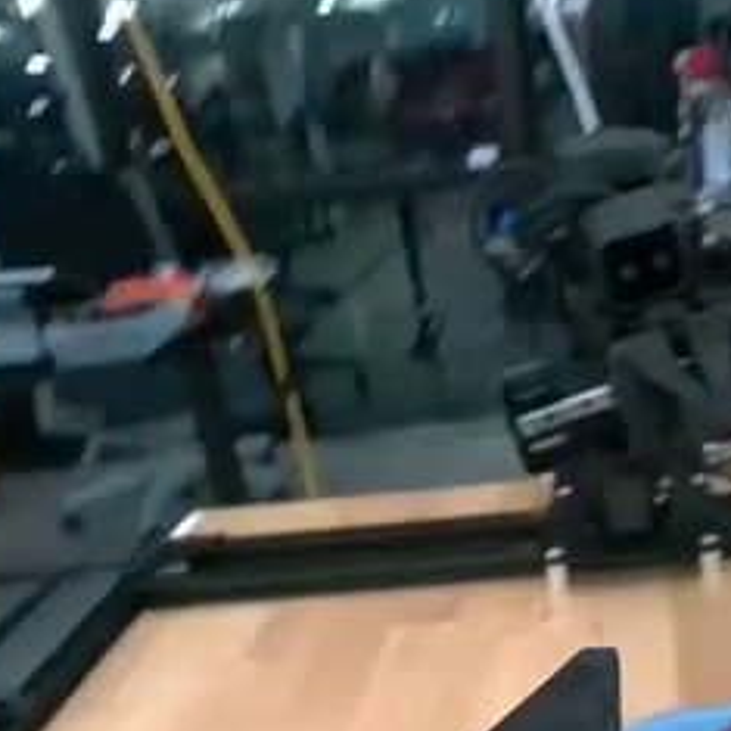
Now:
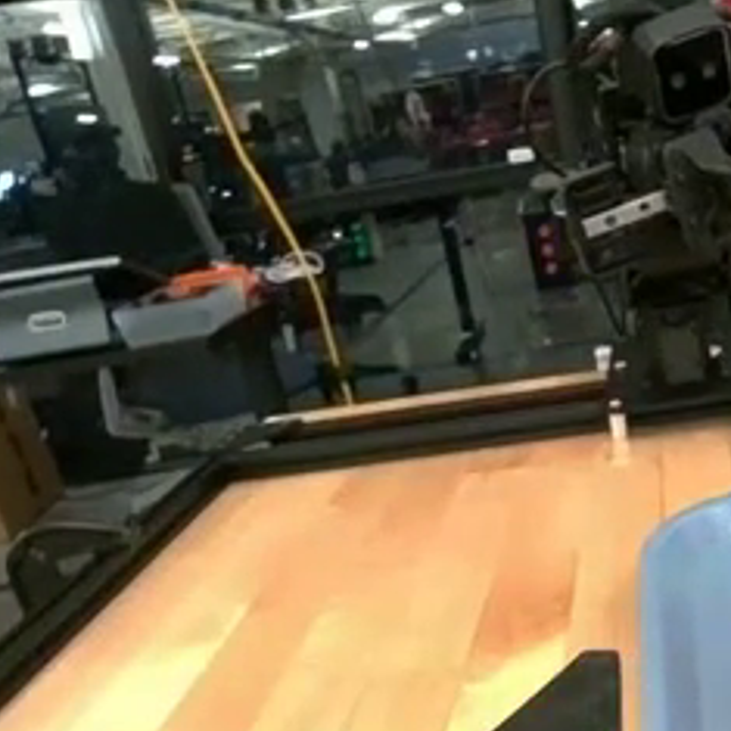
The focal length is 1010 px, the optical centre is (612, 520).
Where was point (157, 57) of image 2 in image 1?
[102, 33]
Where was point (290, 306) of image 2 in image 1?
[236, 315]
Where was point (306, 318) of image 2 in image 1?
[252, 327]
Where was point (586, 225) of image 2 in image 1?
[525, 426]
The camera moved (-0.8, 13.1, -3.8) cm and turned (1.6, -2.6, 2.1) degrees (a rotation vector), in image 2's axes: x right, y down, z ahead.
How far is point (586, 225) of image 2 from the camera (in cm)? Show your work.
In image 1: (525, 426)
Lens distortion: small
With the camera's turn undone = (525, 426) rotated by (-1.6, 2.6, -2.1) degrees = (568, 457)
Parallax in y = 457 - 225 = 232 px
Pixels from centre = 457 - 520 = -63 px
Depth = (focal length · move down - pixels from centre · move ahead) / parallax = (1010 · 13.1 - (-63) · (-3.8)) / 232 = (13231 - 239.4) / 232 = 12991.6 / 232 = 56.0 cm
